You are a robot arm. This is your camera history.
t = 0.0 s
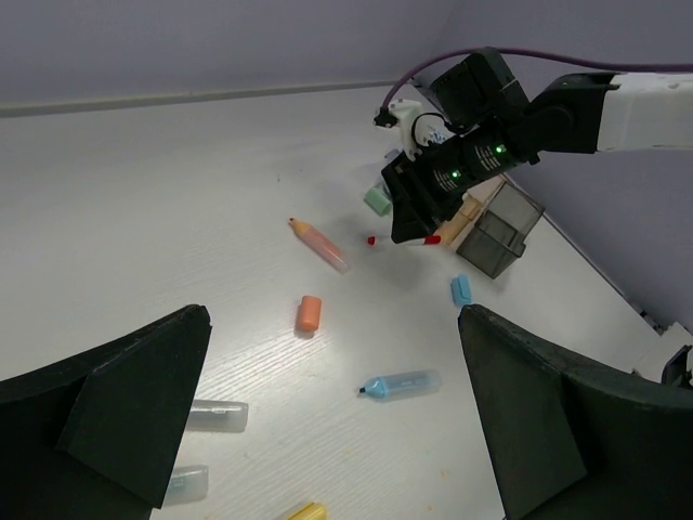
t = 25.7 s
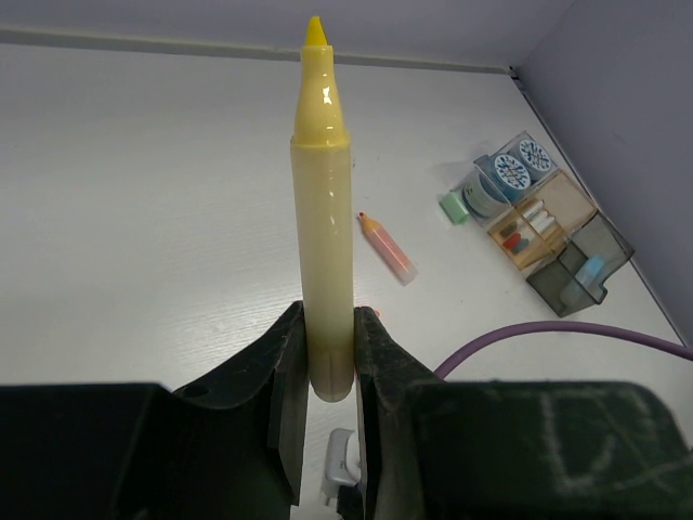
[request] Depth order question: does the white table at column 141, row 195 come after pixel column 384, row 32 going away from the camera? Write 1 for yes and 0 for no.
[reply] 0
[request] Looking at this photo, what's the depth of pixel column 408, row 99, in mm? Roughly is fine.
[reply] 678 mm
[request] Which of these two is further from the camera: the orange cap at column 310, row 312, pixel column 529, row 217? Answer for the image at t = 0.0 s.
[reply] pixel column 529, row 217
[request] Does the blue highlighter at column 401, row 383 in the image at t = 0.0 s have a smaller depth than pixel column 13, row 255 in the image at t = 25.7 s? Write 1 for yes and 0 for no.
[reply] 0
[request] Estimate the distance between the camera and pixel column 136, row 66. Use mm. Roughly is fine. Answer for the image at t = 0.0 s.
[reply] 602 mm
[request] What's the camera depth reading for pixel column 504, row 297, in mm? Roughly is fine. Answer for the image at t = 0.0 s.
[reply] 626 mm
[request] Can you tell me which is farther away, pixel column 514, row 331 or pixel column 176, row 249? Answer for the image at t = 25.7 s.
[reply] pixel column 514, row 331
